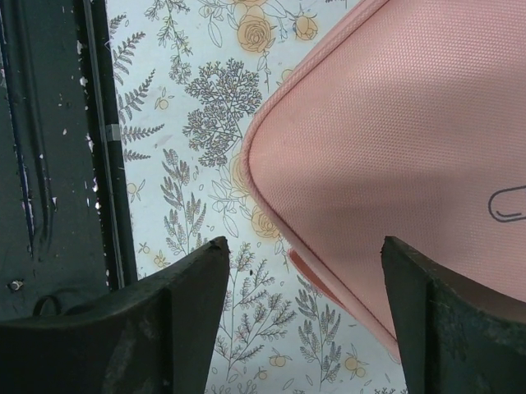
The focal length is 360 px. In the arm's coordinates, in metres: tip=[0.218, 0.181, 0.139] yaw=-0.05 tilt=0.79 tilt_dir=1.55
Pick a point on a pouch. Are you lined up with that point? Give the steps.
Pouch: at (449, 135)
Going straight down, the gripper lands at: (308, 228)
Offset right in the picture ~ 0.072 m
Offset up in the picture ~ 0.049 m
Picture right, in the arm's axes = (cos(yaw), sin(yaw)) = (cos(-0.05), sin(-0.05)) = (0.999, -0.050)
Picture up, in the arm's axes = (-sin(yaw), cos(yaw)) = (0.050, 0.999)
Move = offset right * picture right + offset up * picture up = 0.072 * (0.999, -0.050) + 0.049 * (0.050, 0.999) = (0.074, 0.045) m
Goal = tip + move = (0.218, 0.181) + (0.074, 0.045) = (0.292, 0.226) m
Length of the move = sqrt(0.074**2 + 0.045**2) = 0.087 m
Lined up (within 0.02 m)? 0.087 >= 0.02, so no
